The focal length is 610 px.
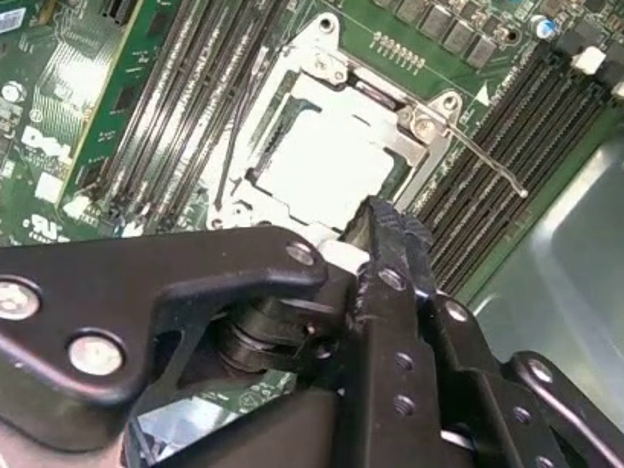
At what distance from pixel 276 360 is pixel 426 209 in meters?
0.157

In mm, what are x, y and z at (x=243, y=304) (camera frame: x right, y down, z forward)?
(-12, 12, 105)

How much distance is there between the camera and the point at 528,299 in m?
0.240

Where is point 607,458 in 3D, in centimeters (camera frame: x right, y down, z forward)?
(5.0, 3.8, 9.7)

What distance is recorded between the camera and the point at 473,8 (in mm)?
221

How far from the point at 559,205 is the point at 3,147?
0.230 meters

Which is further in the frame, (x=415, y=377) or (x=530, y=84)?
(x=530, y=84)

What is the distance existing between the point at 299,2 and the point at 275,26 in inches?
0.48

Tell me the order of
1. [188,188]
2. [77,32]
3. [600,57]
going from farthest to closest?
[188,188], [77,32], [600,57]

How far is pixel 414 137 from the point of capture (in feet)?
0.784

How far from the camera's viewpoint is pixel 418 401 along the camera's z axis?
0.083 meters

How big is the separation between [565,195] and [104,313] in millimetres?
221

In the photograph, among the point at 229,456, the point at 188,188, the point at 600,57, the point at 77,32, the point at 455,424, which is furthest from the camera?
the point at 188,188

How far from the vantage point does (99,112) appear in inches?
8.32

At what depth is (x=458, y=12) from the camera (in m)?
0.222

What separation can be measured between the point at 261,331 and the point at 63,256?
0.124ft

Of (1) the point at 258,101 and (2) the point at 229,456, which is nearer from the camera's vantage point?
(2) the point at 229,456

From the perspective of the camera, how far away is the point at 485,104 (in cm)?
23.6

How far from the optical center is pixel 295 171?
0.799 feet

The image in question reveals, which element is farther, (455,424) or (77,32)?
(77,32)

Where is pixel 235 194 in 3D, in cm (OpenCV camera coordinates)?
(-3.1, -1.6, 25.1)

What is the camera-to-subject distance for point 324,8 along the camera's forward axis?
0.733 ft

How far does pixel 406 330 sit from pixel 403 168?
0.484 ft
